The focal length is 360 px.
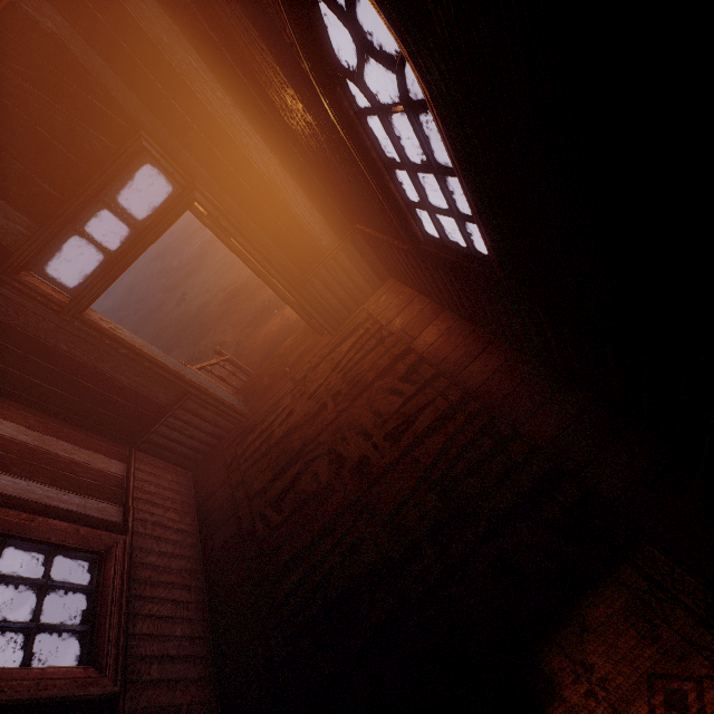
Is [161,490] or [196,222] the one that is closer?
[161,490]

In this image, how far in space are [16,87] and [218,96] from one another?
4.59ft

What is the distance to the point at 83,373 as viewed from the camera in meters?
3.68

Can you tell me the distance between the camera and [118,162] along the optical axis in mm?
2980

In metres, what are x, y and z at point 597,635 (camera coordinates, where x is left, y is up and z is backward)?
(-1.27, -1.48, -1.89)

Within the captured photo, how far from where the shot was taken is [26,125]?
2693 mm

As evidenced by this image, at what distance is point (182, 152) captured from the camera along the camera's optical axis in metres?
3.18

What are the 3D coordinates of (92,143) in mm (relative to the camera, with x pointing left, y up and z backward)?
(2151, 1735, -2898)

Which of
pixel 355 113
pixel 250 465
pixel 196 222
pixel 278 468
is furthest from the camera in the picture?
pixel 196 222

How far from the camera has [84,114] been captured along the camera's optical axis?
280 cm

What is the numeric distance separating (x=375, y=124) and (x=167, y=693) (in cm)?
429

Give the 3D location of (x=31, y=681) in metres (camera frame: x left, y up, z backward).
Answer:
(1.89, -1.88, -2.08)

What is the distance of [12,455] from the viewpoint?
10.2 feet

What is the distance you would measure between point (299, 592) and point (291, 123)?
4163mm

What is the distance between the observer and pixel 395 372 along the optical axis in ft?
12.2

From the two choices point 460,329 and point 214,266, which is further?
point 214,266

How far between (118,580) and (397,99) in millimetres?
8690

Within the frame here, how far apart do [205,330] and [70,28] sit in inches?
303

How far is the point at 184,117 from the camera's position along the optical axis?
3.08 metres

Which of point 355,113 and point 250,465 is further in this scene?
point 250,465

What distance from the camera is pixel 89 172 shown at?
9.76ft

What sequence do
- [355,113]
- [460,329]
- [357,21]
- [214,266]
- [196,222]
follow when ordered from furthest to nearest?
1. [196,222]
2. [214,266]
3. [460,329]
4. [355,113]
5. [357,21]

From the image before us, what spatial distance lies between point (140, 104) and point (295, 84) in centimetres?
134
